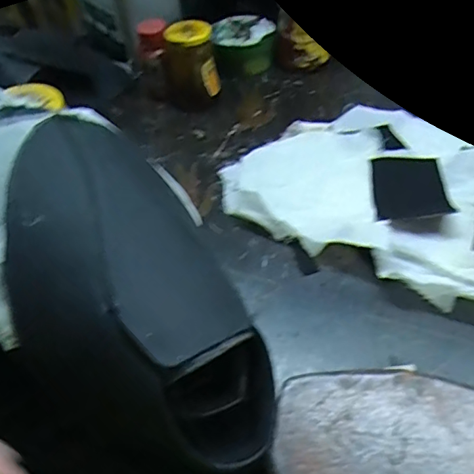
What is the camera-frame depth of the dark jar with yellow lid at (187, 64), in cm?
61.9
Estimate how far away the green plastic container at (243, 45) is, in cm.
69.8
